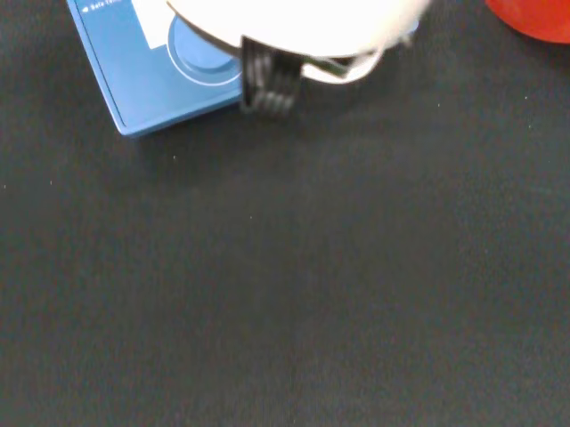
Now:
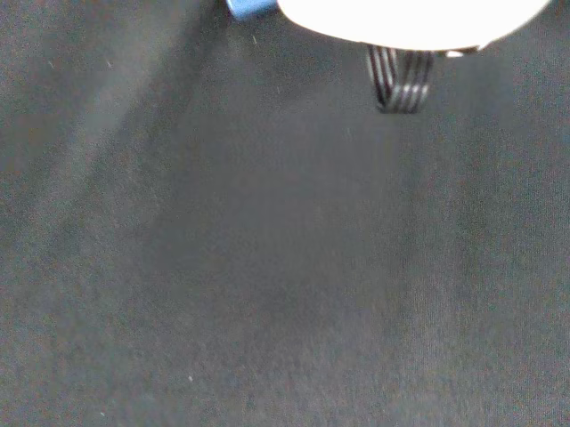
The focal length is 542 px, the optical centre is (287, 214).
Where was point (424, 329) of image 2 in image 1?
[325, 370]
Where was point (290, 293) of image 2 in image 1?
[215, 350]
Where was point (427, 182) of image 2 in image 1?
[318, 250]
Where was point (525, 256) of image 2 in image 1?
[399, 302]
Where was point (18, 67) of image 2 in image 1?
out of view
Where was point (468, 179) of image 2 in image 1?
[349, 245]
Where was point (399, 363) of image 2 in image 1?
[307, 401]
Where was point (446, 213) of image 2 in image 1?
[335, 274]
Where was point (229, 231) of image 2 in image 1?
[163, 304]
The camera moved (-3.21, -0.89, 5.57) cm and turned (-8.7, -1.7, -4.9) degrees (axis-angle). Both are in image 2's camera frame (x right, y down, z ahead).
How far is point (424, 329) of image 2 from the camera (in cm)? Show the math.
Match in image 1: (325, 370)
Lens distortion: small
Corrected for the turn = (325, 370) rotated by (8.7, 1.7, 4.9) degrees = (330, 288)
Shift in x = 330 - 424 = -94 px
Pixels from centre = 330 - 287 = 43 px
Depth = (focal length × move right - pixels from centre × move ahead) / shift = (542 × (-3.21) - 43 × 5.57) / (-94) = (-1739.82 - 239.51) / (-94) = -1979.33 / (-94) = 21.1 cm
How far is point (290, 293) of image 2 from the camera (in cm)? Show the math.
Match in image 1: (215, 350)
Lens distortion: small
Corrected for the turn = (215, 350) rotated by (8.7, 1.7, 4.9) degrees = (225, 259)
Shift in x = 225 - 290 = -65 px
Pixels from centre = 225 - 287 = -62 px
Depth = (focal length × move right - pixels from centre × move ahead) / shift = (542 × (-3.21) - (-62) × 5.57) / (-65) = (-1739.82 - (-345.34)) / (-65) = -1394.48 / (-65) = 21.5 cm
